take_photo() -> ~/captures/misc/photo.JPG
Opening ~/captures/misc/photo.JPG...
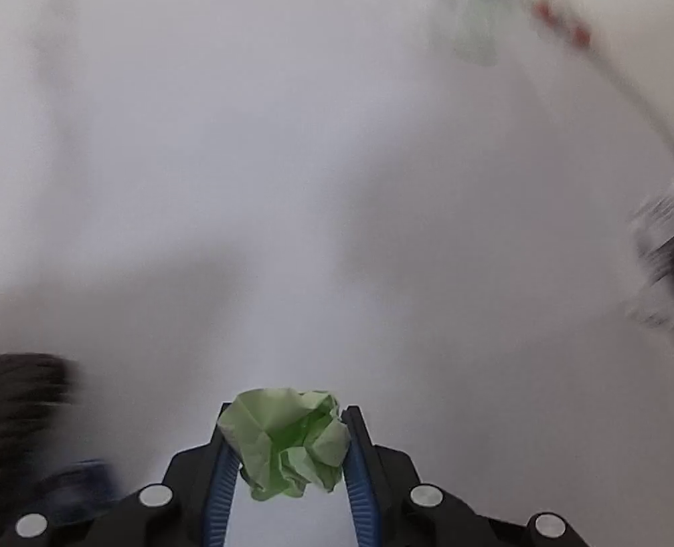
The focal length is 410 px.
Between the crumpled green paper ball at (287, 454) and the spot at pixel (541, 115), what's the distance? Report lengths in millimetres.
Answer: 381
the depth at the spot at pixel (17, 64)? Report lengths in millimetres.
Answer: 221
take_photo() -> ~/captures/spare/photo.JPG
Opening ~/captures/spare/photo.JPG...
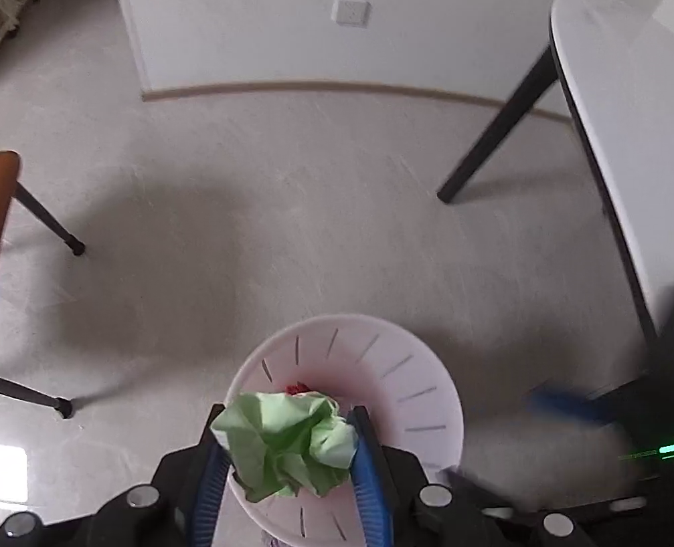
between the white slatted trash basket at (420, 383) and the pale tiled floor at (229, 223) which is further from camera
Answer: pale tiled floor
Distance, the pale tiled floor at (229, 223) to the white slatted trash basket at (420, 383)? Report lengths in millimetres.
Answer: 730
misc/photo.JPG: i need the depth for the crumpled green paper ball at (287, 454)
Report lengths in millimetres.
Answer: 96
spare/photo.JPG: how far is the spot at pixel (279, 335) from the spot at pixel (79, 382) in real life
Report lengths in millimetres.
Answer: 709
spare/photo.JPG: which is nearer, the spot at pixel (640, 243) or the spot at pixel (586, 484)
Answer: spot at pixel (640, 243)
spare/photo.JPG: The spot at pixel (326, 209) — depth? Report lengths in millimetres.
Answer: 1097
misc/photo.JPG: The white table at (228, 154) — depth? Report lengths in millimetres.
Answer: 226
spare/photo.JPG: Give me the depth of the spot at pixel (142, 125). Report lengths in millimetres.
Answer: 1130
